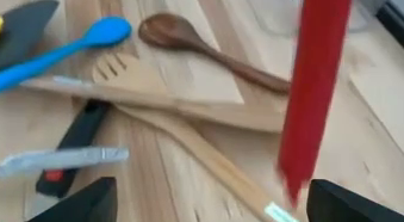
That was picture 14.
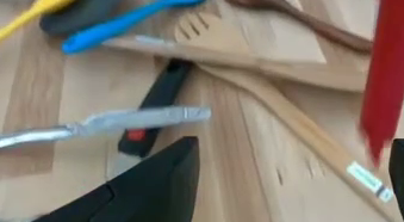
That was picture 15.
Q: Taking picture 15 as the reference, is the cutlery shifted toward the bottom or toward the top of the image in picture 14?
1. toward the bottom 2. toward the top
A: 1.
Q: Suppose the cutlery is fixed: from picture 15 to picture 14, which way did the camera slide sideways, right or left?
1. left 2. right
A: 2.
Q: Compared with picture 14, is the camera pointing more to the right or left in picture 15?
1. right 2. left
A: 2.
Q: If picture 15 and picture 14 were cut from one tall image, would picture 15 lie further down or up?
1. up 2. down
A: 2.
